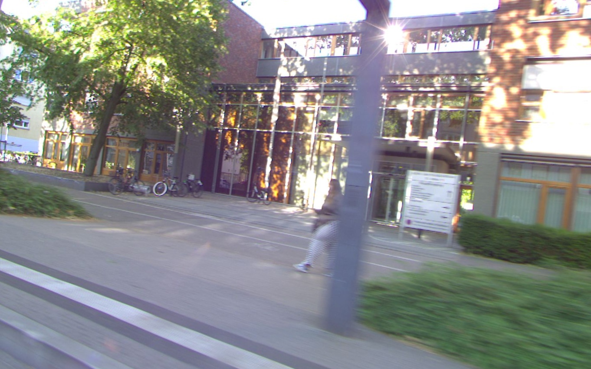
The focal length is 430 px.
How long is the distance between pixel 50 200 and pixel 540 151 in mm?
13866

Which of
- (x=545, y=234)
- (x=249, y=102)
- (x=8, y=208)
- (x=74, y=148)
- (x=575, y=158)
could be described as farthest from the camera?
(x=74, y=148)

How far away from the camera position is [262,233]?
39.6ft

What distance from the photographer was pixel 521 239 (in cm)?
1231

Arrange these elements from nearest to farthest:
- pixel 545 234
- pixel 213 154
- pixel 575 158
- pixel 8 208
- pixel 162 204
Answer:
pixel 8 208
pixel 545 234
pixel 575 158
pixel 162 204
pixel 213 154

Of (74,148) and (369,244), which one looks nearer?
(369,244)

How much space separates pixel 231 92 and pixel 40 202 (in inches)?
831

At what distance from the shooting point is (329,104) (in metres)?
25.6

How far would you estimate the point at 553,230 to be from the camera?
12.6 metres

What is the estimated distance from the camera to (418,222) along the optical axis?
14382mm

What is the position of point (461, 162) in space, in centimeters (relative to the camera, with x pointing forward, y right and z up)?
(2229, 824, 107)

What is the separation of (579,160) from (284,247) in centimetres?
952

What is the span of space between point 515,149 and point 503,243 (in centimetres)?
339

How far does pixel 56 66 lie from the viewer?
1741 centimetres

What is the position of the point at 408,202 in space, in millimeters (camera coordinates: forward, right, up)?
(14567, 3702, -570)

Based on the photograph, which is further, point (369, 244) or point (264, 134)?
point (264, 134)

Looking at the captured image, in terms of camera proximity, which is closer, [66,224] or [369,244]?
[369,244]

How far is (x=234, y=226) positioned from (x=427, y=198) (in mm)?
6302

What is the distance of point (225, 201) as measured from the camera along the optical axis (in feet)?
73.5

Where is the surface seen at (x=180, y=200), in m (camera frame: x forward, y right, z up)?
(19.90, -5.48, -0.71)

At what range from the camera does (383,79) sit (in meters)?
3.70

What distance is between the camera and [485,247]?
41.4 ft

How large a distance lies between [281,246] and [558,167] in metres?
9.59
